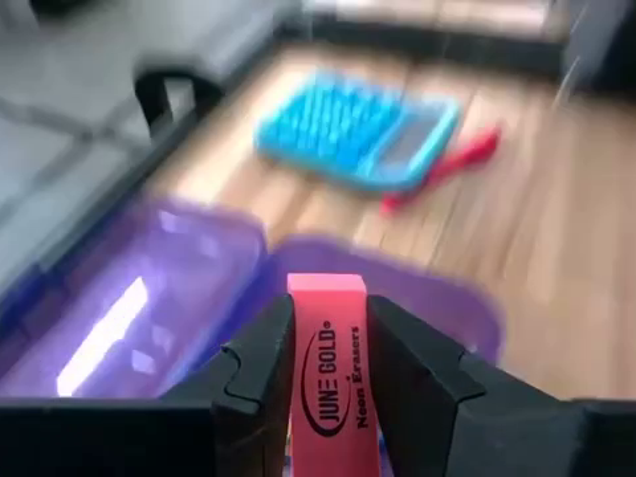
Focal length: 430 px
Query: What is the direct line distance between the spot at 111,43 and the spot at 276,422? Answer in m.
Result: About 3.030 metres apart.
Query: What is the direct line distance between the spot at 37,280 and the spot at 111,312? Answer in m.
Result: About 0.062 metres apart.
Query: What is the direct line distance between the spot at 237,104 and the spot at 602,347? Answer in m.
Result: About 0.372 metres apart.
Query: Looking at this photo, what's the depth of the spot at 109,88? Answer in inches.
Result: Depth: 86.4 inches.
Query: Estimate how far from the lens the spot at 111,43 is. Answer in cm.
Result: Approximately 254.1 centimetres.
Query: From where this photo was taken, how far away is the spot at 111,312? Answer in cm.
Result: It's roughly 28.4 centimetres from the lens.
